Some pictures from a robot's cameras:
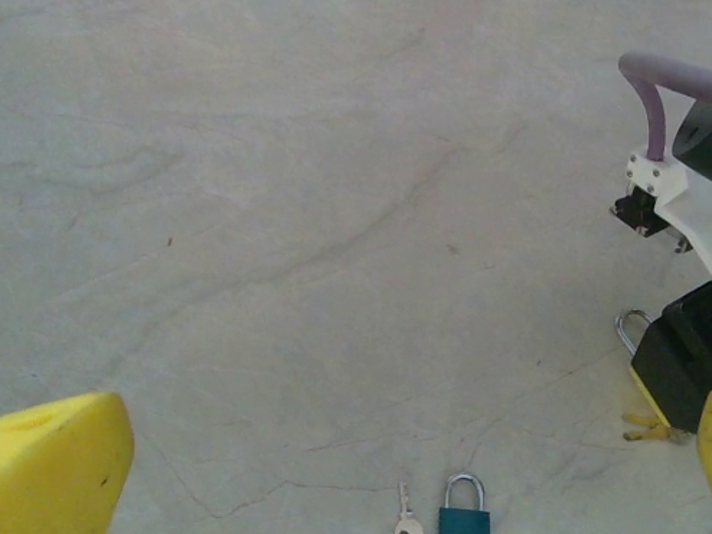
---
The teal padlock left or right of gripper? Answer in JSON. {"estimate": "right"}
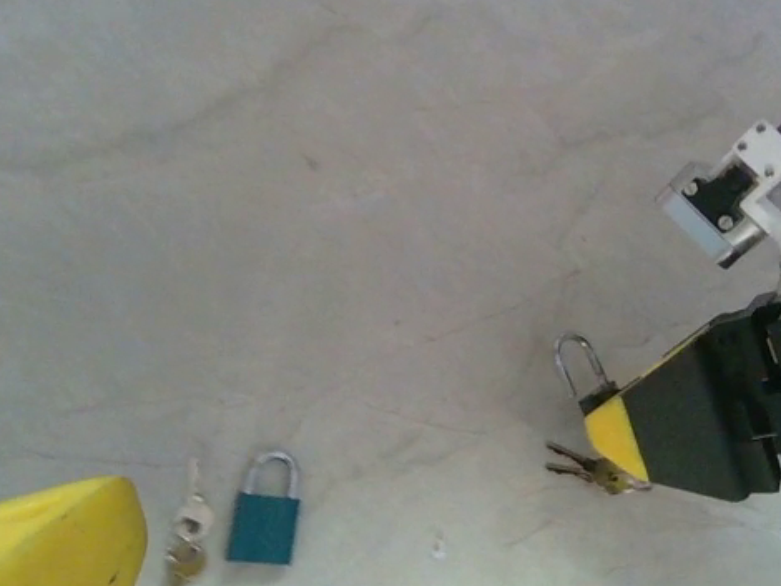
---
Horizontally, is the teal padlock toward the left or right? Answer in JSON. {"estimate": "left"}
